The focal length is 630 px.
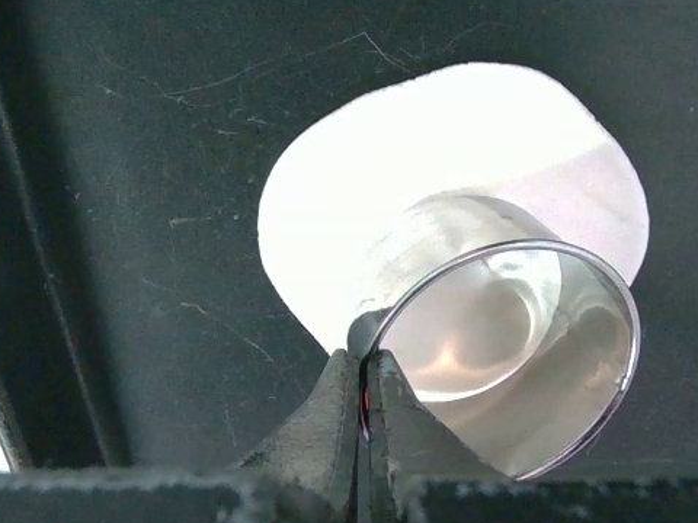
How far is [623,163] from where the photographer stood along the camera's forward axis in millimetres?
169

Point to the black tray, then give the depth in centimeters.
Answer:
(109, 83), 15.3 centimeters

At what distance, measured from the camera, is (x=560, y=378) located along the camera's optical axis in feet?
0.537

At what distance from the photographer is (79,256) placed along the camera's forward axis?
16.8 centimetres

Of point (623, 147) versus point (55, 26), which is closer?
point (55, 26)

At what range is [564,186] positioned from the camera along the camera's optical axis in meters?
0.169

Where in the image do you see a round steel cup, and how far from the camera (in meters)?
(503, 359), 0.171 meters

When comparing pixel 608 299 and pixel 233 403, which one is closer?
pixel 608 299

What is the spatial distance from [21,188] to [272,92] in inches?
2.65

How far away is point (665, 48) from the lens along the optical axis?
0.534 feet

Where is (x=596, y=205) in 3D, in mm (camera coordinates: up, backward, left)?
(15, -172, -69)

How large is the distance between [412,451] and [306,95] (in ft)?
0.334

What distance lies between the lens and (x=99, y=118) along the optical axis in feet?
0.510

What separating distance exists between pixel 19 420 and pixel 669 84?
19.3 centimetres

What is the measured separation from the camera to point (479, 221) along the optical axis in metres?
0.159

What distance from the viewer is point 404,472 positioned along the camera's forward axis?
0.076 meters

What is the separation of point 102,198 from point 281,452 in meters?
0.104

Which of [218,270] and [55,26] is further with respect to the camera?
[218,270]

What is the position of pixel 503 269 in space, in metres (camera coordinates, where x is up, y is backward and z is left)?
(-0.002, -0.167, -0.042)

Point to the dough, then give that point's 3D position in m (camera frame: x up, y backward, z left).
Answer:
(329,185), at (0.020, -0.163, 0.005)
